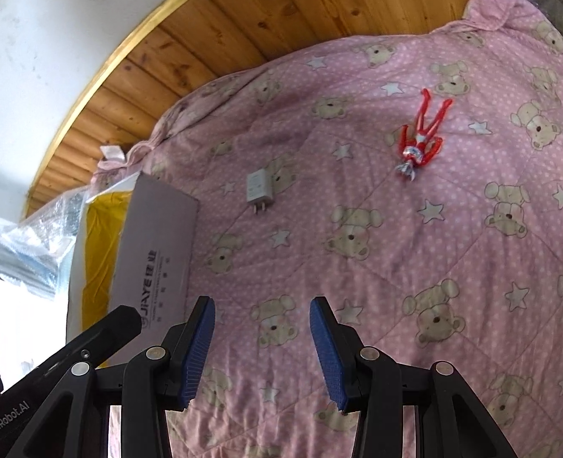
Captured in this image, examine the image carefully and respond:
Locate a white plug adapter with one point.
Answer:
(260, 189)

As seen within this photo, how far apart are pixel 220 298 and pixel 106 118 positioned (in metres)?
0.475

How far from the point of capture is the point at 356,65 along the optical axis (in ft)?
1.013

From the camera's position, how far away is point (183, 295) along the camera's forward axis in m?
0.363

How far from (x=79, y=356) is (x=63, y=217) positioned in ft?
2.855

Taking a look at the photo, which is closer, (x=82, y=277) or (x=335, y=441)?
(x=335, y=441)

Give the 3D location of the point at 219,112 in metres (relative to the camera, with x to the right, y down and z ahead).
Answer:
(-0.108, -0.212, 0.432)

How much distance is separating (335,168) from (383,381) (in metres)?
0.269

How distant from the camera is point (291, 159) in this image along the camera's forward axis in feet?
1.117

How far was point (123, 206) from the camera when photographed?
43.4cm

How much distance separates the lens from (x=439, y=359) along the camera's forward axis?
187mm

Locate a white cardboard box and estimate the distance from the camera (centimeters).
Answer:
[161, 260], 33.4 centimeters

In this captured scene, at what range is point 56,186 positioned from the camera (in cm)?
68.9

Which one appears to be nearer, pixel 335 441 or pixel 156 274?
pixel 335 441

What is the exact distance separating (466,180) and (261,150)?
0.274 meters

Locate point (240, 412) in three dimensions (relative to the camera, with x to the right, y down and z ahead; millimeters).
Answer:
(-46, 227, 264)

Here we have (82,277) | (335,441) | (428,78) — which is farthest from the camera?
(82,277)

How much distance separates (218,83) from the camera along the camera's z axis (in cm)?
40.5

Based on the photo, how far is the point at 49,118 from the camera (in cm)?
40.2
